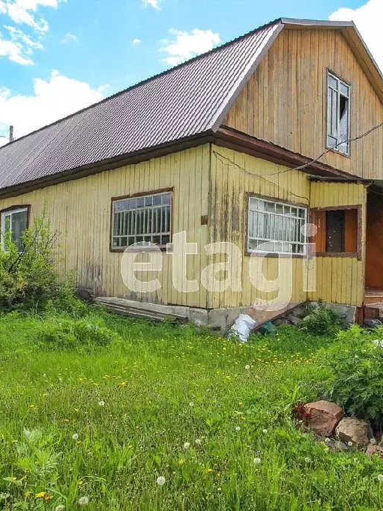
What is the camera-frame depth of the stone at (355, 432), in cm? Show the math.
Edges: (334, 432), (371, 432)
Real span across the line of sight: about 29.2 cm
Apparent span = 371 - 334 = 37 px
Focal length: about 430 px
Depth = focal length * real span / apparent span = 430 * 29.2 / 37 = 339.4 cm
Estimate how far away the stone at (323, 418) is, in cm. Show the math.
Edges: (302, 416), (343, 416)
Real span across the line of sight: about 33.1 cm
Apparent span = 343 - 302 = 41 px
Depth = focal length * real span / apparent span = 430 * 33.1 / 41 = 347.1 cm
